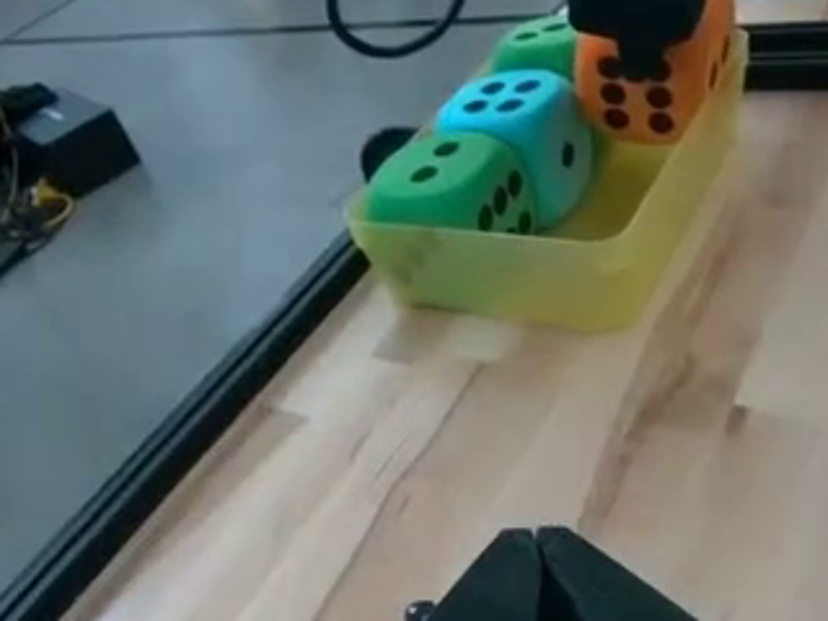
Prompt: Hooking the yellow tray at pixel column 580, row 267 and towing it rightward across the picture would take it which way, away from the centre or toward the centre?
A. toward the centre
B. away from the centre
Response: B

Prompt: For a person standing where the camera is and facing the same way, which hand, right or left, is farther from the yellow tray at pixel column 580, row 267?
A. left
B. right
Response: A

